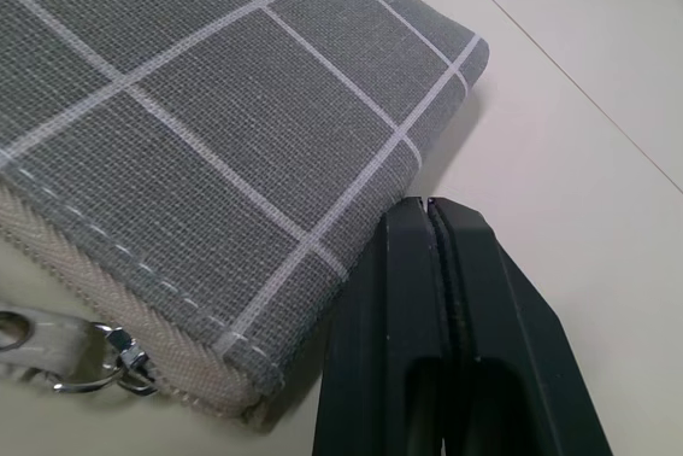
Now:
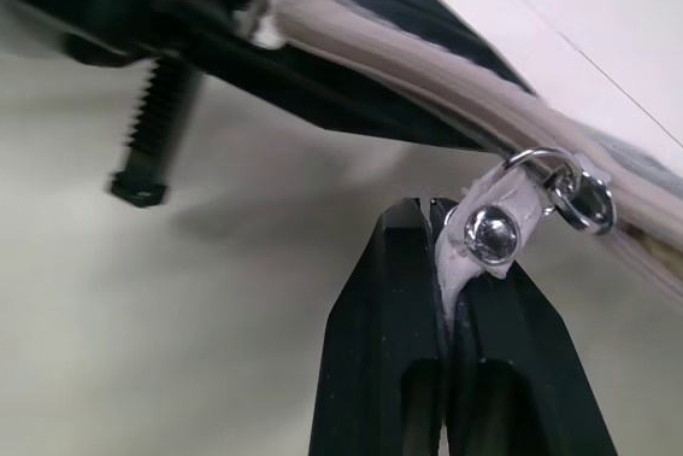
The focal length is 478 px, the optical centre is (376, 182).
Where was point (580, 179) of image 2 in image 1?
moved
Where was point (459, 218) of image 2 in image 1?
moved
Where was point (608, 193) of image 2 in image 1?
moved
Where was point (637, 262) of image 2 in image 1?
moved
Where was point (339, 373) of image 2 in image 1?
on the gripper
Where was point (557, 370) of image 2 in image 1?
on the gripper
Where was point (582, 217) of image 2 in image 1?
moved
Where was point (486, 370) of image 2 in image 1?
on the gripper
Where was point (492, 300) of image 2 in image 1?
on the gripper
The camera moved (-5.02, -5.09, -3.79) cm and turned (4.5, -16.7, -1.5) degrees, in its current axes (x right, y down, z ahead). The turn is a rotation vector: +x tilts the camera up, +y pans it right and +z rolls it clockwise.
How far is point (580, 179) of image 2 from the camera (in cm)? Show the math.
In image 1: it moved, so can't triangulate
Depth ≈ 7.1 cm
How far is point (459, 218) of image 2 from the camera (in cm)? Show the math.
In image 1: it moved, so can't triangulate
Depth ≈ 6.8 cm
